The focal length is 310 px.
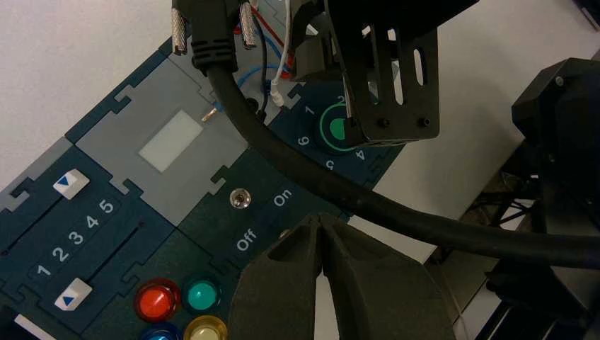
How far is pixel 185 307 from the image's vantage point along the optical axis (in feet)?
0.766

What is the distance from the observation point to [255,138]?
0.264ft

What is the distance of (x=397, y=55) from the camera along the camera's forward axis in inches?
5.94

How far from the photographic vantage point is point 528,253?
7.4 centimetres

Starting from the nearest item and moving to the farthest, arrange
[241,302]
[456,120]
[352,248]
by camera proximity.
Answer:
[241,302] < [352,248] < [456,120]

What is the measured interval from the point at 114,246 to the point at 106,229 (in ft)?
0.045

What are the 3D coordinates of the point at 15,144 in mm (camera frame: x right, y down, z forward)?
(-275, -27, 294)

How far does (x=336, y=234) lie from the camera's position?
11.1cm

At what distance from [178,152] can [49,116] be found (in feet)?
0.549

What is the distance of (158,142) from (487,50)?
0.452 m

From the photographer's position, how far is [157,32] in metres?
0.334

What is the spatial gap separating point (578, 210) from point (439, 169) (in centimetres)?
14.4

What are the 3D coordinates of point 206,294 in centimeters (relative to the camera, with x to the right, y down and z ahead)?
(-7.1, 9.3, 23.3)

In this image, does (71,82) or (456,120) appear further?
(456,120)

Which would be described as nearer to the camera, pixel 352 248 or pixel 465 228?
pixel 465 228

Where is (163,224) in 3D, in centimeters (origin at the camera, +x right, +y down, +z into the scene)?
(-10.6, 4.1, 23.8)

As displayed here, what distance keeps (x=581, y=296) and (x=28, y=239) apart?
481 millimetres

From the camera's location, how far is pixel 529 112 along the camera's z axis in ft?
1.049

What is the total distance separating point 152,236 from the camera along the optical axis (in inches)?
9.27

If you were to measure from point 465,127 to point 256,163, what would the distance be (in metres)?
0.307

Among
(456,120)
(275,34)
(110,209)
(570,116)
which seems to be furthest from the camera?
(456,120)

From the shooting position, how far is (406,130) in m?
0.144
